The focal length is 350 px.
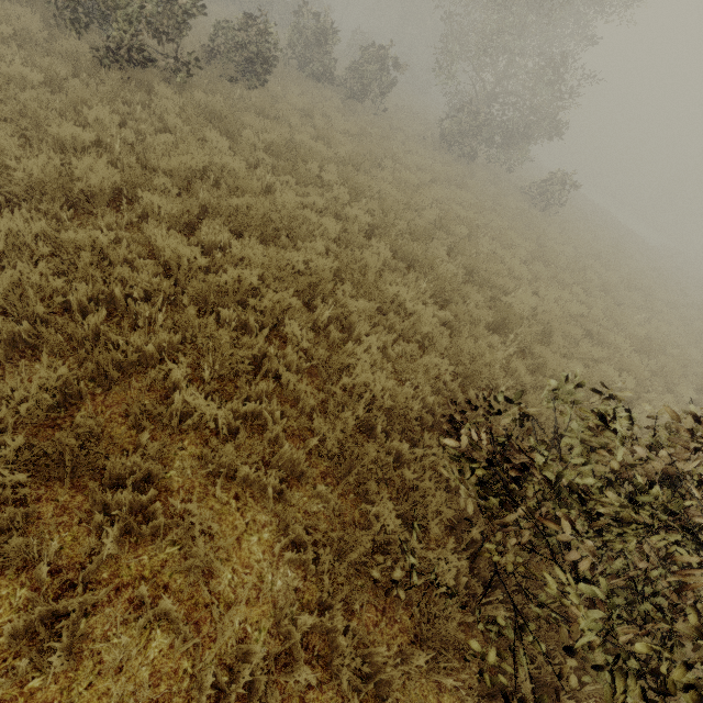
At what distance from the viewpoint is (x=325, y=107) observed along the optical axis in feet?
45.9

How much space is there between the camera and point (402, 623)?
10.4ft

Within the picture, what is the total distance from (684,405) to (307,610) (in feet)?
31.2

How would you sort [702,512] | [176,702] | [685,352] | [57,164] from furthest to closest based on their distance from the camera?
1. [685,352]
2. [57,164]
3. [702,512]
4. [176,702]

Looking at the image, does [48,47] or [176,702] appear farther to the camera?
[48,47]

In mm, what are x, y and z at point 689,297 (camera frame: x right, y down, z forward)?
(18753, -3019, 19516)

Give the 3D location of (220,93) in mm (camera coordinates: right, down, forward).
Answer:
(-3711, -7282, 9938)

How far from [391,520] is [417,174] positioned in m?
12.8

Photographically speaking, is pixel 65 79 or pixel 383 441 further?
pixel 65 79

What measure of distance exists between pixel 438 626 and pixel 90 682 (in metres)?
2.49

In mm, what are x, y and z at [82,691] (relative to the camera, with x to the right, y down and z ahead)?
(-1659, 2101, 2172)

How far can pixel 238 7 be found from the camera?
24.1m

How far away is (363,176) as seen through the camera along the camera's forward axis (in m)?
9.95

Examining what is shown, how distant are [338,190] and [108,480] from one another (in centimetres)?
741

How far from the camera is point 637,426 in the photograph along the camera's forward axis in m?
3.01

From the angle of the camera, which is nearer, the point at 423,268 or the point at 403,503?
the point at 403,503

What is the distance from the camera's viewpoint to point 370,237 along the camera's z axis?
859 centimetres

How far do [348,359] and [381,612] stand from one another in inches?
110

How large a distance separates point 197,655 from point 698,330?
18812 millimetres

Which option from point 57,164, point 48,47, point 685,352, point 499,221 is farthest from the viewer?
point 499,221

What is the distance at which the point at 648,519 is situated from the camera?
2.38m

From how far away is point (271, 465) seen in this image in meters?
3.60

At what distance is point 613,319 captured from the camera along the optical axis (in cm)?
1070
